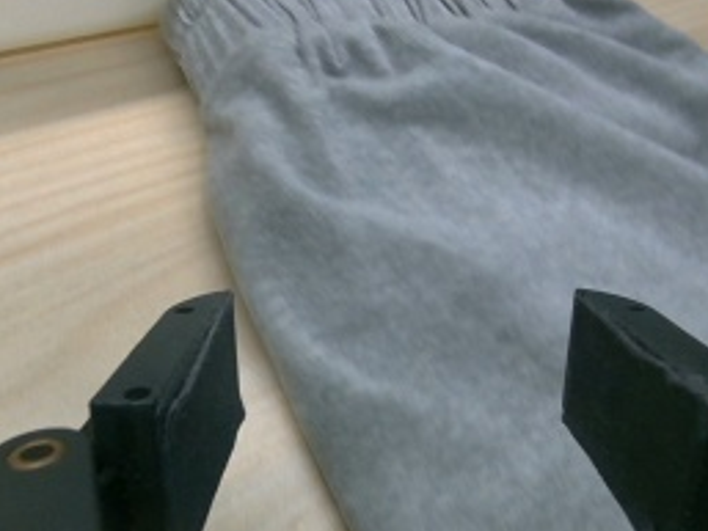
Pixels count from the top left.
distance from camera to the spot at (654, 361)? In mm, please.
73
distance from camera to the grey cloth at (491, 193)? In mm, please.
186
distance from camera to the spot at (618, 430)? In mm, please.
79
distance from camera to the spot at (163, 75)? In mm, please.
210
